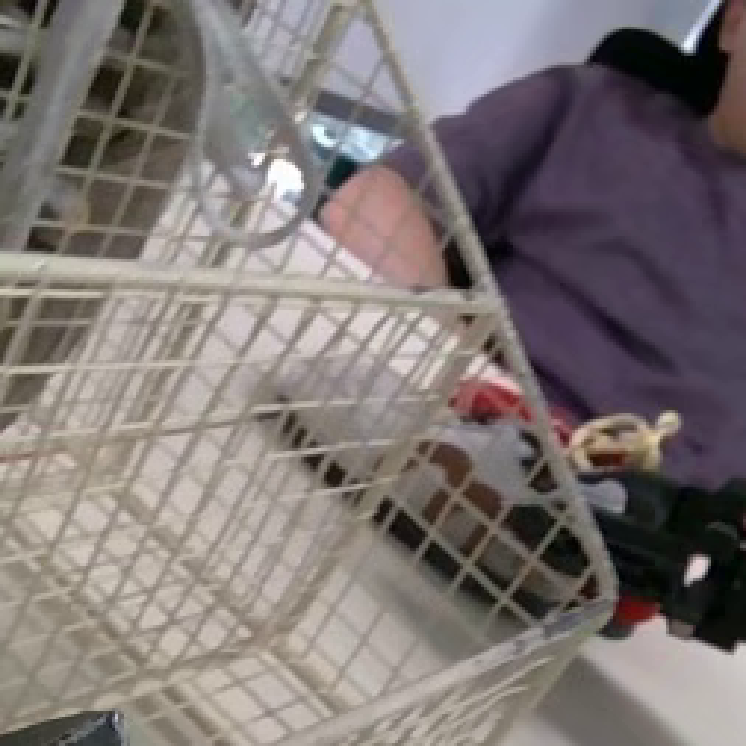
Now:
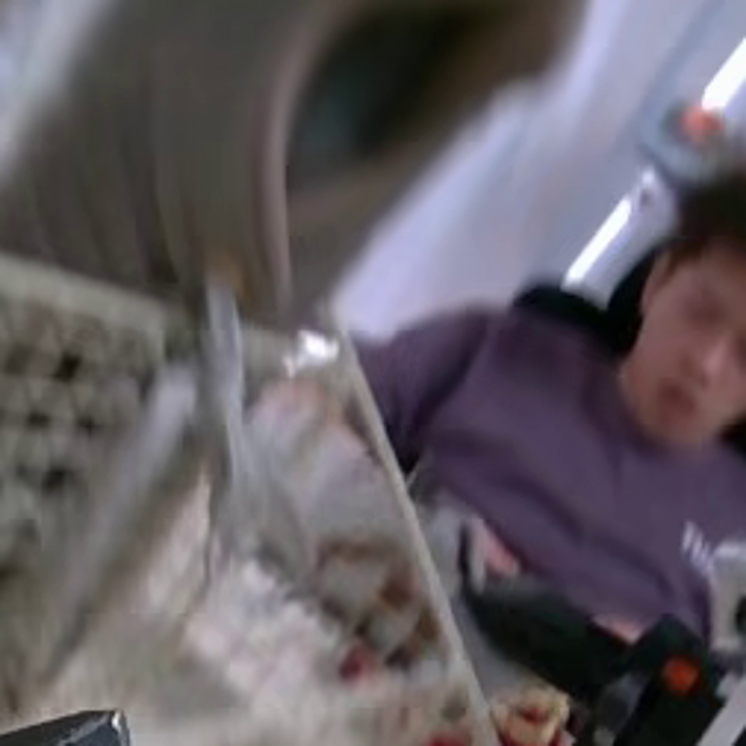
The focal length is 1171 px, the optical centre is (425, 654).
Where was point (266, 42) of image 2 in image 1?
out of view
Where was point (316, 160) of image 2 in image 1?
out of view
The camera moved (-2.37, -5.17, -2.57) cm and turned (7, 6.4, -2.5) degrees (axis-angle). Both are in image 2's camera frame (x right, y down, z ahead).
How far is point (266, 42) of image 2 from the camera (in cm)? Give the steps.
In image 1: out of view, so can't triangulate
Estimated depth ≈ 17.6 cm
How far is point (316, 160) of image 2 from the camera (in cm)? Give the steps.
In image 1: out of view, so can't triangulate
Estimated depth ≈ 19.8 cm
